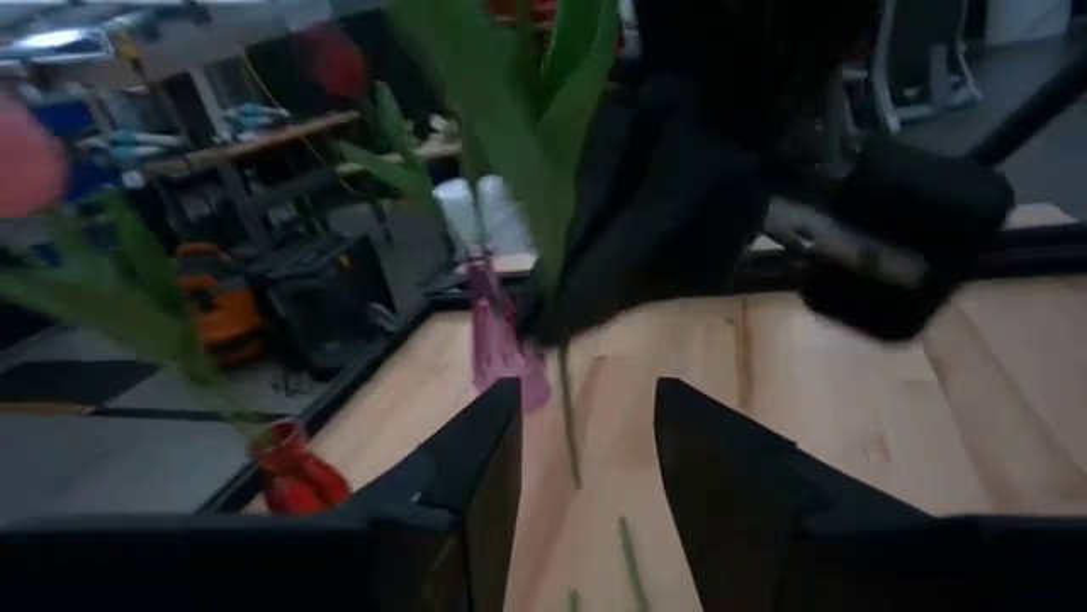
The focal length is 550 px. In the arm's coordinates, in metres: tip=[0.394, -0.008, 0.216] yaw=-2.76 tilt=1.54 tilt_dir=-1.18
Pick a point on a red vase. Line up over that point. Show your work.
Red vase: pixel (308, 490)
Spot straight below the gripper: below the picture
Offset right in the picture ~ -0.190 m
Offset up in the picture ~ 0.183 m
Picture right, in the arm's axes = (cos(yaw), sin(yaw)) = (cos(-2.76), sin(-2.76)) = (-0.928, -0.372)
Picture up, in the arm's axes = (-sin(yaw), cos(yaw)) = (0.372, -0.928)
Move = offset right * picture right + offset up * picture up = -0.190 * (-0.928, -0.372) + 0.183 * (0.372, -0.928) = (0.244, -0.099) m
Target = tip + move = (0.394, -0.008) + (0.244, -0.099) = (0.638, -0.107) m
Length of the move = sqrt(0.244**2 + (-0.099)**2) = 0.263 m
Lined up already (within 0.02 m)? 0.263 >= 0.02, so no
